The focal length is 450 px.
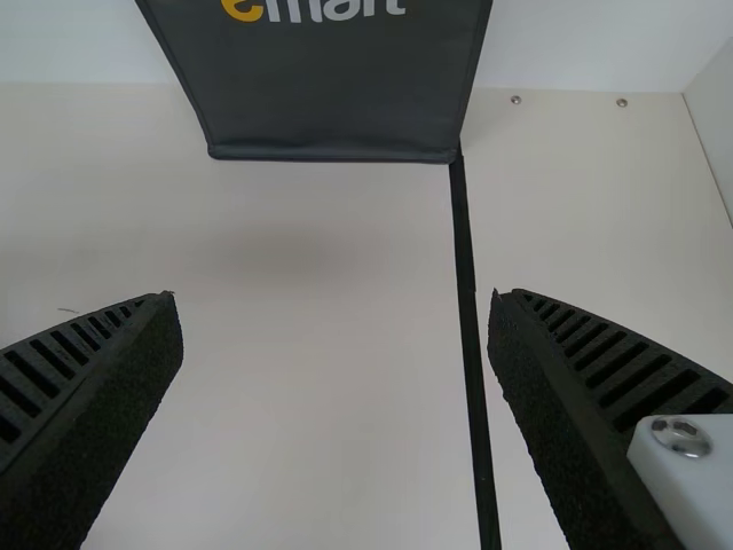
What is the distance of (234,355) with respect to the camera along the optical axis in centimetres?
43.5

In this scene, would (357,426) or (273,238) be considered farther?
(273,238)

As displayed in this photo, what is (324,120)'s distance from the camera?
0.486m

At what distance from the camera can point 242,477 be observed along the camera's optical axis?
1.279 feet

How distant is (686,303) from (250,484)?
0.467 metres

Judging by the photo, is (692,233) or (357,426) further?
(692,233)

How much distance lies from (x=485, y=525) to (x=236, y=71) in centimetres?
46.4

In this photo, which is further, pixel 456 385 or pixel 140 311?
pixel 456 385

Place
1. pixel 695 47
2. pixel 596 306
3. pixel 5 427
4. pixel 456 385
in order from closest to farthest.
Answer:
1. pixel 5 427
2. pixel 456 385
3. pixel 596 306
4. pixel 695 47

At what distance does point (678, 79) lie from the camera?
1.882 ft

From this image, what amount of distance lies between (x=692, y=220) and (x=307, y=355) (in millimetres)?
456

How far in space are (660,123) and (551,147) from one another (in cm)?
15.4

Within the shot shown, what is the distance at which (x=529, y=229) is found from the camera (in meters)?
0.499

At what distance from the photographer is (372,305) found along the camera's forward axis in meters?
0.459

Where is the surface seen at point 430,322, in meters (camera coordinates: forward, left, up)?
(0.452, -0.063, -0.048)

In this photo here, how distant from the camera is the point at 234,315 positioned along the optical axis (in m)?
0.452

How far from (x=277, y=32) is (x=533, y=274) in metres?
0.340

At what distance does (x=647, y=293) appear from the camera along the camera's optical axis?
1.536ft

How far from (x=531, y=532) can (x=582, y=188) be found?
0.369 metres

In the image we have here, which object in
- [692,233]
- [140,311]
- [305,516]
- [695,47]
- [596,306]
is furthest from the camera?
[695,47]

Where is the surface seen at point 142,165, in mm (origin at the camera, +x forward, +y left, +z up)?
(530, 267, 129)

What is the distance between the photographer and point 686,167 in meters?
0.538

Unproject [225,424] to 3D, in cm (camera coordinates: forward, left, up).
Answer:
(40.8, 13.0, -13.7)
